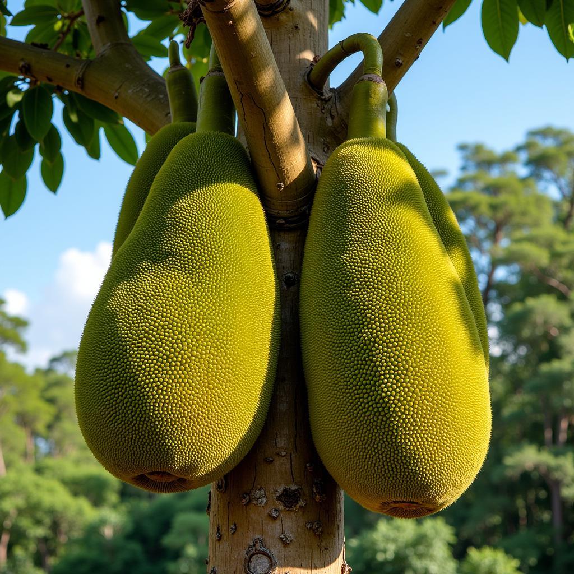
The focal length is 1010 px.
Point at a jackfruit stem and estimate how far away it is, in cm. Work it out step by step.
Position in the image: (362, 89)
Edges: (345, 39), (374, 137)
Span in the image = sqrt((374 - 345)**2 + (137 - 39)**2) = 102 px
True span ~ 13.6 cm
Distance from the camera = focal length * true span / span in the image = 1010 * 13.6 / 102 = 134.7 cm
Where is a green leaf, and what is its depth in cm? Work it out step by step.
Position in the image: (37, 111)
Edges: (37, 87), (38, 140)
Span in the image = sqrt((38 - 37)**2 + (140 - 87)**2) = 53 px
True span ~ 9.5 cm
Distance from the camera = focal length * true span / span in the image = 1010 * 9.5 / 53 = 181.0 cm
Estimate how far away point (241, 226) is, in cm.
123.1
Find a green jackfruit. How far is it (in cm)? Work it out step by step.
Position in the image: (389, 341)
Edges: (357, 140), (417, 516)
Span in the image = sqrt((417 - 357)**2 + (516 - 140)**2) = 381 px
True span ~ 44.3 cm
Distance from the camera = focal length * true span / span in the image = 1010 * 44.3 / 381 = 117.4 cm
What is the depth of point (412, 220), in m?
1.229
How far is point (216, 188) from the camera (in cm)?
125.2
